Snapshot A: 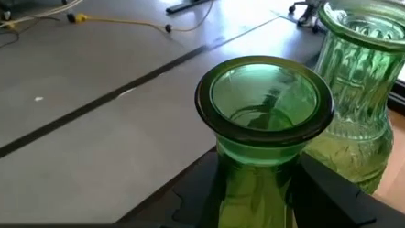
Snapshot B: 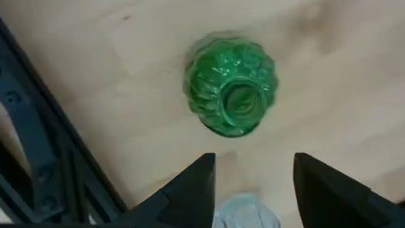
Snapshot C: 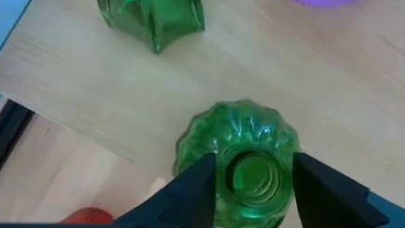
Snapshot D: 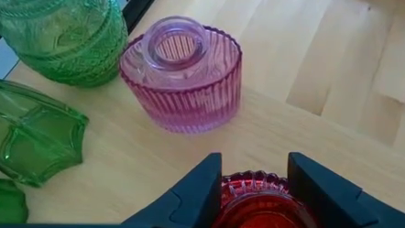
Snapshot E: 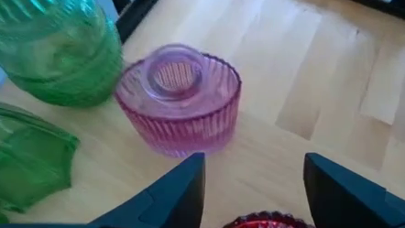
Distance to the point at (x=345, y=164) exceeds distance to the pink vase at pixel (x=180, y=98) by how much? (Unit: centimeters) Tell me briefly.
Around 6 cm, I think.

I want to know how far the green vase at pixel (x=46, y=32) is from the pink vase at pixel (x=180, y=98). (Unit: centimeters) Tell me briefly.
My estimate is 8 cm.

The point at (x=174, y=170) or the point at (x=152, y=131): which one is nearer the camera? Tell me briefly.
The point at (x=174, y=170) is closer to the camera.

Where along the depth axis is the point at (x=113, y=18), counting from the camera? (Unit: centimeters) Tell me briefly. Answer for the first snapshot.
Roughly 259 cm.

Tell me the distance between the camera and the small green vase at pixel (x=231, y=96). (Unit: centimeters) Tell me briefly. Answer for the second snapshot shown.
Around 18 cm.

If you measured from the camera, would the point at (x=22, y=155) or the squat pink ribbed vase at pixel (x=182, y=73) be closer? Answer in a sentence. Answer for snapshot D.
The squat pink ribbed vase at pixel (x=182, y=73) is nearer the lens.

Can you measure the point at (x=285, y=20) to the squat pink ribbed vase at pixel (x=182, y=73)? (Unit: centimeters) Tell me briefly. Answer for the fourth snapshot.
Somewhere around 32 cm.

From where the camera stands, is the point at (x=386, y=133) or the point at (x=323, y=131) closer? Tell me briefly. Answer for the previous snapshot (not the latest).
I'd say the point at (x=323, y=131).

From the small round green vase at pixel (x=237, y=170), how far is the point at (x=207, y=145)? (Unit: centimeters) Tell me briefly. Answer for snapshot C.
I'd say 2 cm.

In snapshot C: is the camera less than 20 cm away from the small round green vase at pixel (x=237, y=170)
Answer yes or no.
yes

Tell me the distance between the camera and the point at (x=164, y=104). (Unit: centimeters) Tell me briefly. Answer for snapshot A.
Its depth is about 178 cm.

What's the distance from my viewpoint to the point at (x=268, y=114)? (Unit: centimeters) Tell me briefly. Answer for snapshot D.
Estimated at 21 cm.

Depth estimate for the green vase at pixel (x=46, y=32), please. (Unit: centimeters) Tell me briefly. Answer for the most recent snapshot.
Roughly 16 cm from the viewpoint.

